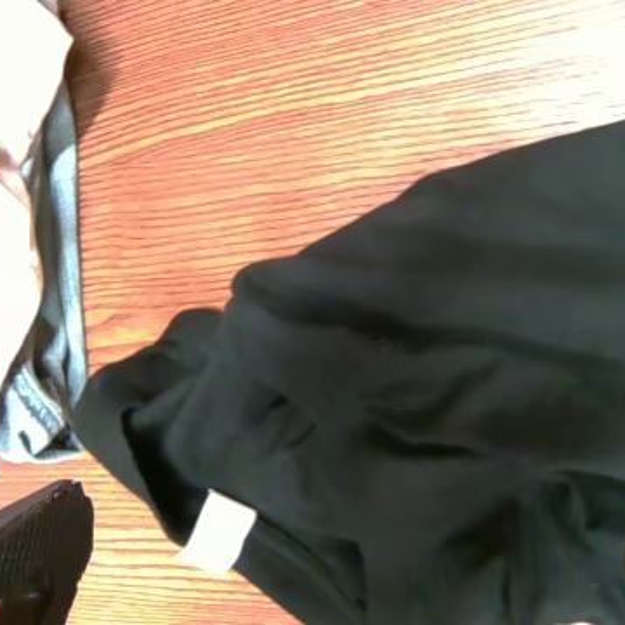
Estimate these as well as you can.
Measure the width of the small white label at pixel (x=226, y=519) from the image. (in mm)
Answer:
About 26mm.
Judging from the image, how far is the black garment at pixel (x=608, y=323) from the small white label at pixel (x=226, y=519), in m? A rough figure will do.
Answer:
About 0.20m.
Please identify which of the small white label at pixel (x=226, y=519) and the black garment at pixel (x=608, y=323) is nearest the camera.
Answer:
The black garment.
